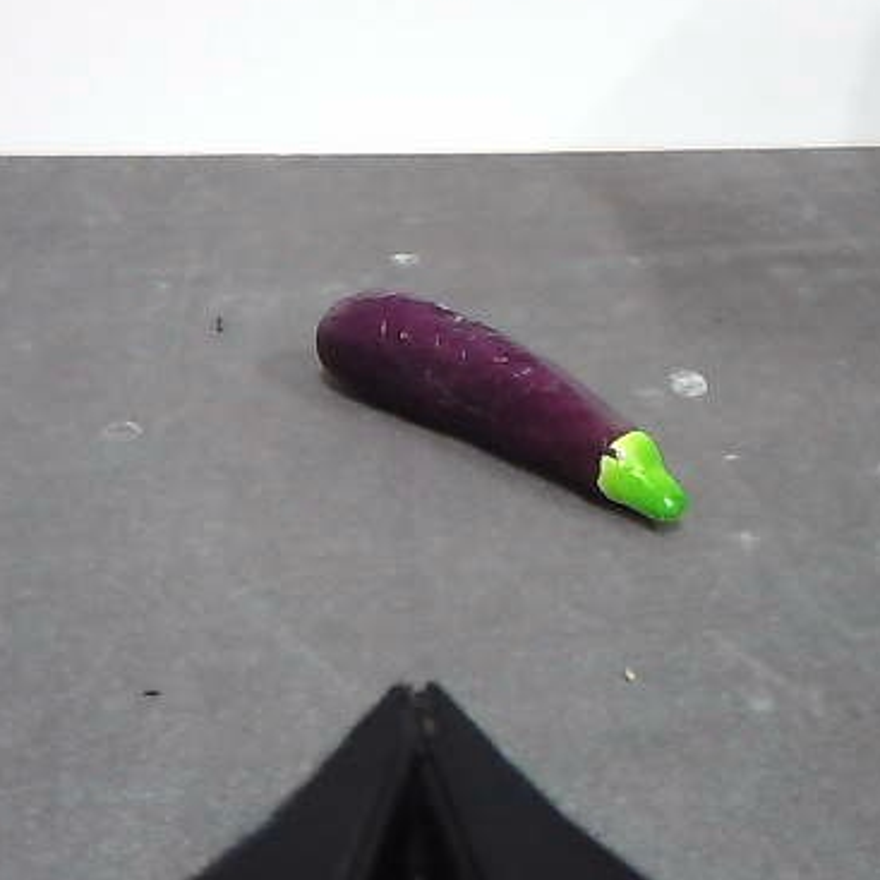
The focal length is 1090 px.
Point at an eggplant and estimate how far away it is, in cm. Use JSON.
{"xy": [430, 365], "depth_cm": 40.9}
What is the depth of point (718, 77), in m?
0.736
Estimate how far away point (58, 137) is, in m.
0.718
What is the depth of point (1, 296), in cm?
53.0
